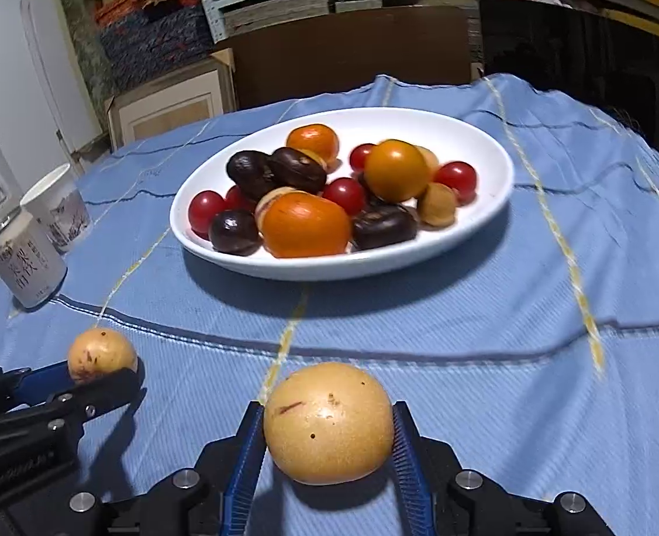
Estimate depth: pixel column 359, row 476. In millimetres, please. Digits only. 96
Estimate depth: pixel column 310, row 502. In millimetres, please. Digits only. 119
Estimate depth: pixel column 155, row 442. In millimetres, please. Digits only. 148
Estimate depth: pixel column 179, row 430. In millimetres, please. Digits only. 151
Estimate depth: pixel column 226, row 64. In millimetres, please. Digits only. 1131
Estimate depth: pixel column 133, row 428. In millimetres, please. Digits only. 155
